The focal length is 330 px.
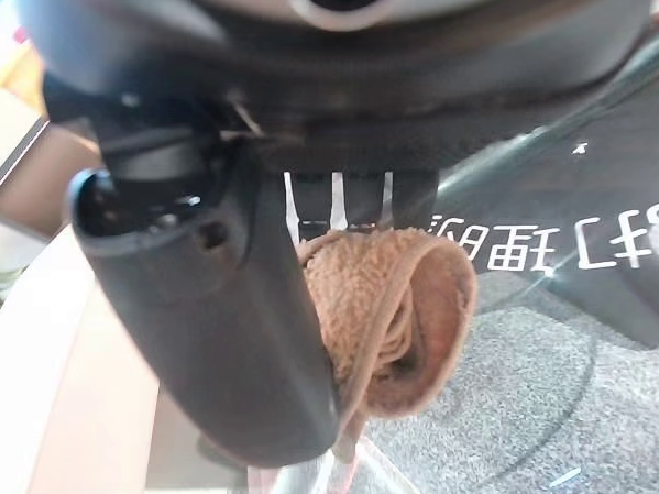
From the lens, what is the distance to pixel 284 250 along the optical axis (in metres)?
0.062

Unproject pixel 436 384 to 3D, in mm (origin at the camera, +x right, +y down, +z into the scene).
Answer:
(31, 40, 95)

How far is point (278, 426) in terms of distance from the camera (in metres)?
0.071

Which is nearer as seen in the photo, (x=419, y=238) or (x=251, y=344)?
(x=251, y=344)

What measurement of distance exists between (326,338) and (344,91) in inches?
2.30

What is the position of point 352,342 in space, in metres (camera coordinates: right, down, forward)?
(0.006, 0.024, 0.083)

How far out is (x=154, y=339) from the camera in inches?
2.23

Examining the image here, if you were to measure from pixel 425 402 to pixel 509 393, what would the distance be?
0.403 m

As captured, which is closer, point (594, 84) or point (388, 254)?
point (594, 84)

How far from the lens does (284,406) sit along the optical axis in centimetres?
6.8

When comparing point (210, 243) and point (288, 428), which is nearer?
point (210, 243)

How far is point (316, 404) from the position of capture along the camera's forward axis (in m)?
0.073

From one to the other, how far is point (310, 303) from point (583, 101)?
0.060m

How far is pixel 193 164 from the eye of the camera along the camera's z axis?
52mm

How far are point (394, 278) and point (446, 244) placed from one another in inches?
0.83

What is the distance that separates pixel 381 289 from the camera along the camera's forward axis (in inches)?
3.38

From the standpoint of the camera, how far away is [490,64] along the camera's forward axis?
1.86 inches

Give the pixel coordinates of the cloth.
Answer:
(393,319)
